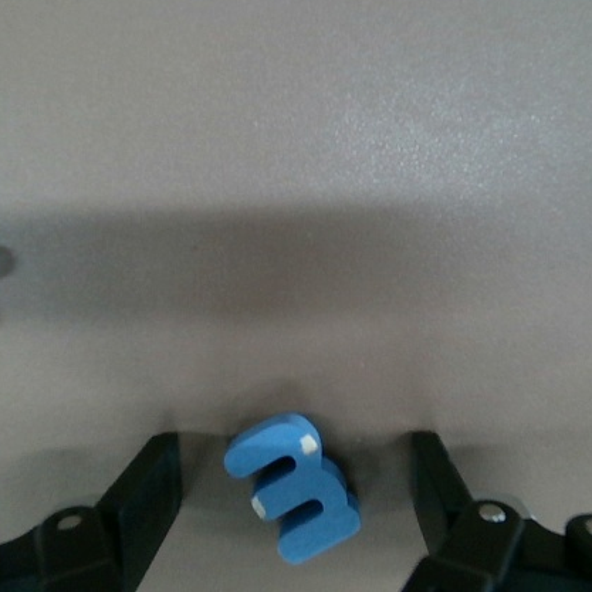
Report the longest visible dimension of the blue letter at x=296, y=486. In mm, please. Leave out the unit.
38
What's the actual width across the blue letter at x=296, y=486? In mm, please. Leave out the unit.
24
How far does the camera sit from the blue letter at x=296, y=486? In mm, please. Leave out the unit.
143
